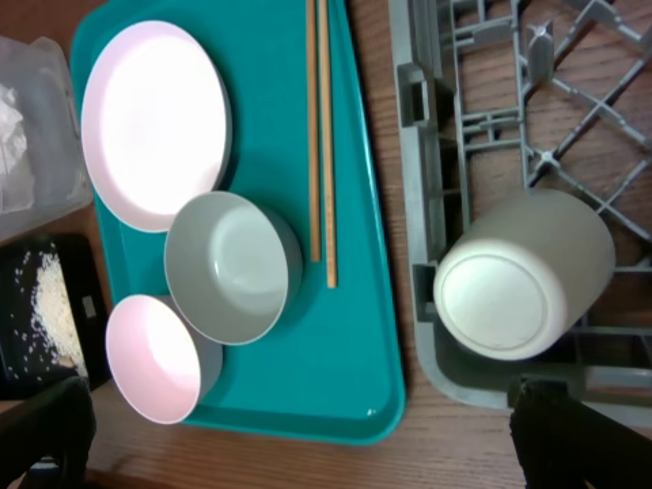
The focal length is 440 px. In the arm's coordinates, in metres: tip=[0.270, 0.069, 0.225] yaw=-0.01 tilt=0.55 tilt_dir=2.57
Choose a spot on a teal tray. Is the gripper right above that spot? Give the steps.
Teal tray: pixel (363, 273)
Spot straight below the gripper: (430, 281)
Gap right in the picture ≈ -0.070 m
Gap up in the picture ≈ -0.024 m
Picture right, in the arm's axes = (cos(yaw), sin(yaw)) = (cos(-0.01), sin(-0.01)) = (1.000, -0.010)
Picture up, in the arm's axes = (-sin(yaw), cos(yaw)) = (0.010, 1.000)
Move = gap right × picture right + gap up × picture up = -0.070 × (1.000, -0.010) + (-0.024) × (0.010, 1.000) = (-0.070, -0.023) m
Target = tip + move = (0.270, 0.069) + (-0.070, -0.023) = (0.200, 0.046) m
Length of the move = √((-0.070)² + (-0.023)²) = 0.074 m
Lined up (within 0.02 m)? 0.074 ≥ 0.02, so no
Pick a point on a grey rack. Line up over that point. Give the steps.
Grey rack: pixel (421, 101)
Spot straight below the gripper: (430, 281)
Gap right in the picture ≈ -0.012 m
Gap up in the picture ≈ 0.087 m
Picture right, in the arm's axes = (cos(yaw), sin(yaw)) = (cos(-0.01), sin(-0.01)) = (1.000, -0.010)
Picture up, in the arm's axes = (-sin(yaw), cos(yaw)) = (0.010, 1.000)
Move = gap right × picture right + gap up × picture up = -0.012 × (1.000, -0.010) + 0.087 × (0.010, 1.000) = (-0.011, 0.087) m
Target = tip + move = (0.270, 0.069) + (-0.011, 0.087) = (0.259, 0.156) m
Length of the move = √((-0.011)² + 0.087²) = 0.088 m
Lined up to begin with (within 0.02 m)? 0.088 ≥ 0.02, so no
